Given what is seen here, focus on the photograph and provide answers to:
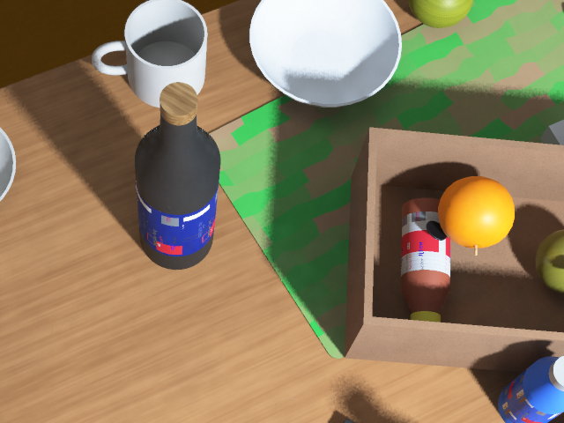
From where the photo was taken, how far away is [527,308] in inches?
45.66

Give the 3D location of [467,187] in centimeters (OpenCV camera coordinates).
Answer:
(18.0, -2.4, 108.7)

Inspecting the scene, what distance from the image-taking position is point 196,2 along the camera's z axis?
2.117 metres

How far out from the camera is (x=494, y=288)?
3.822 feet

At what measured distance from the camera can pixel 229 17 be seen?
1.266 metres

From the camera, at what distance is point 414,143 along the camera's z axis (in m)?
1.101

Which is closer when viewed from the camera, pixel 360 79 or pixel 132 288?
pixel 132 288

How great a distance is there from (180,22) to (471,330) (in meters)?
0.458

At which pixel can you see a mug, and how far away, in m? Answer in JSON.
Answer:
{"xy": [160, 45], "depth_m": 1.240}

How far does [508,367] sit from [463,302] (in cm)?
8.2

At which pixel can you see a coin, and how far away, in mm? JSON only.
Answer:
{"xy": [435, 230], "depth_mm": 1122}

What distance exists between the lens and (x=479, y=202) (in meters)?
1.076

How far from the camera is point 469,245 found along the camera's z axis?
110.3 cm

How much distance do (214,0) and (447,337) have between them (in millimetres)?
1232

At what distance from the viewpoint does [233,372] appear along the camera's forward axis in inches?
43.77

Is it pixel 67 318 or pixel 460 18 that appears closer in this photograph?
pixel 67 318

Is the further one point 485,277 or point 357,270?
point 485,277

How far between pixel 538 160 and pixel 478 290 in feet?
0.487

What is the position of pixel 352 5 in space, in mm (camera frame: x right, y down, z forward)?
(79, -232, 1260)
